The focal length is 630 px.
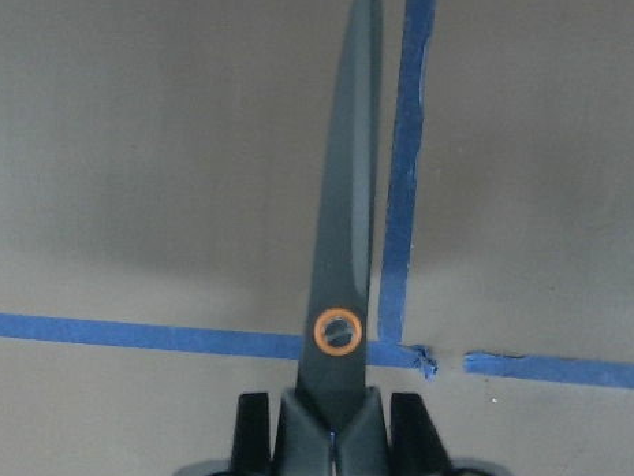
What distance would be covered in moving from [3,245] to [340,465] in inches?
6.71

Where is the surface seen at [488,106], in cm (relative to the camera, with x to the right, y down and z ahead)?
(6.2, -4.8, 23.1)

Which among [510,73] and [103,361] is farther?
[103,361]

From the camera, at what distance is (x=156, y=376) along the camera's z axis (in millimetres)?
257

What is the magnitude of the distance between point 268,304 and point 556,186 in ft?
0.382

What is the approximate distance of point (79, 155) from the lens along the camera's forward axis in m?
0.238

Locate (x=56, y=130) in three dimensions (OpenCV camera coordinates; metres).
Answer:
(-0.099, -0.041, 0.236)

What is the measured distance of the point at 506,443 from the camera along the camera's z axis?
259mm

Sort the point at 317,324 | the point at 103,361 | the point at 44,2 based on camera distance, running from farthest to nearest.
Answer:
1. the point at 103,361
2. the point at 44,2
3. the point at 317,324

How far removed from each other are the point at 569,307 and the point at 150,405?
16.9cm

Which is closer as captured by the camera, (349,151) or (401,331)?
(349,151)

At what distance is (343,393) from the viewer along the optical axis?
15.3 centimetres

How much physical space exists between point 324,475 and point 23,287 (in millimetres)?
164

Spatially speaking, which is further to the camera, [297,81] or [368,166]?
[297,81]

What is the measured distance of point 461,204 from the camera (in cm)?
23.9

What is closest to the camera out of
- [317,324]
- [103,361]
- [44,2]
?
[317,324]

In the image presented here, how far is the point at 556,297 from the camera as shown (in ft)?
0.808

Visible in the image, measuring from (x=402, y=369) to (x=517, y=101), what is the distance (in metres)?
0.110

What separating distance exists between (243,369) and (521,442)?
11.3cm

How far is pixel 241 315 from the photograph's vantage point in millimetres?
251

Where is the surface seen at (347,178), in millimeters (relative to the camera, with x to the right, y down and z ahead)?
(7, -15, 156)

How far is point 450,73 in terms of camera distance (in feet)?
0.751

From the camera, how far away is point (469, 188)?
0.780 ft
